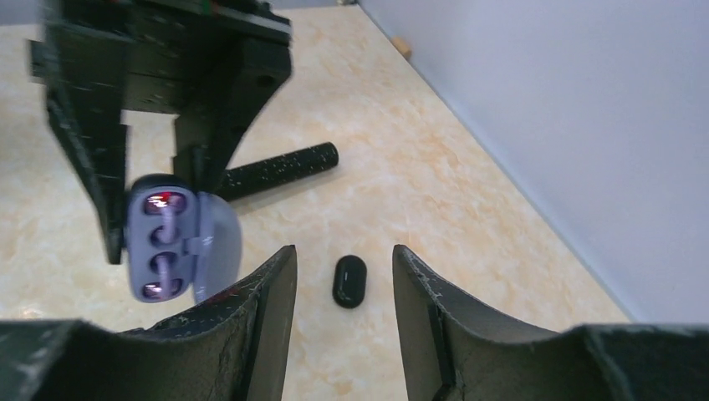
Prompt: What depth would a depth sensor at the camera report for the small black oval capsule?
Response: Maybe 16.9 inches.

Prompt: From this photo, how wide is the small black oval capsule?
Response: That'd be about 1.5 inches.

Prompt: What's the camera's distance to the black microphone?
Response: 18.9 inches.

